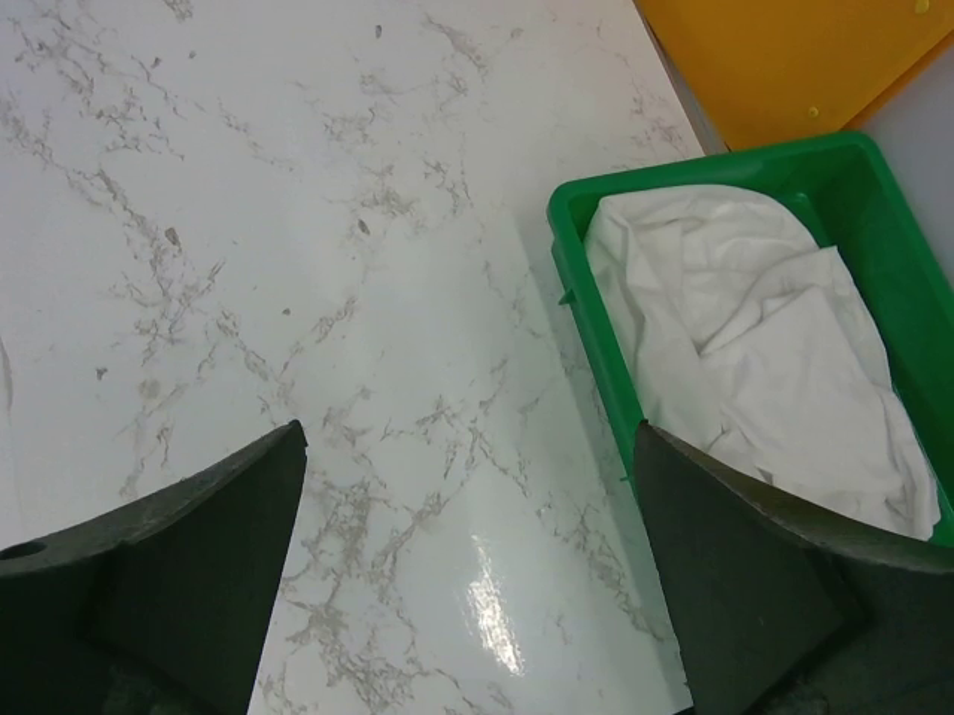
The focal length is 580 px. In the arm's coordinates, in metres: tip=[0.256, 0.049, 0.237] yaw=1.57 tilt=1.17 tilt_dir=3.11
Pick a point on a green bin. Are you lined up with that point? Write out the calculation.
Green bin: at (573, 224)
Spot straight below the gripper: (438, 500)
Offset right in the image ≈ 0.079 m
Offset up in the image ≈ 0.162 m
Image right, in the arm's axes = (cos(yaw), sin(yaw)) = (cos(1.57), sin(1.57)) = (0.001, 1.000)
Image up, in the arm's axes = (-sin(yaw), cos(yaw)) = (-1.000, 0.001)
Move = offset right × image right + offset up × image up = 0.079 × (0.001, 1.000) + 0.162 × (-1.000, 0.001) = (-0.162, 0.079) m
New position = tip + move = (0.256, 0.049) + (-0.162, 0.079) = (0.094, 0.128) m
Distance to move = √((-0.162)² + 0.079²) = 0.180 m
Lined up (within 0.02 m)? 0.180 ≥ 0.02, so no
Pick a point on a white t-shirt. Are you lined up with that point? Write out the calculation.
White t-shirt: at (762, 343)
Spot straight below the gripper: (438, 500)
Offset right in the image ≈ 0.211 m
Offset up in the image ≈ 0.099 m
Image right, in the arm's axes = (cos(yaw), sin(yaw)) = (cos(1.57), sin(1.57)) = (0.001, 1.000)
Image up, in the arm's axes = (-sin(yaw), cos(yaw)) = (-1.000, 0.001)
Move = offset right × image right + offset up × image up = 0.211 × (0.001, 1.000) + 0.099 × (-1.000, 0.001) = (-0.099, 0.211) m
New position = tip + move = (0.256, 0.049) + (-0.099, 0.211) = (0.157, 0.260) m
Distance to move = √((-0.099)² + 0.211²) = 0.233 m
Lined up (within 0.02 m)? 0.233 ≥ 0.02, so no
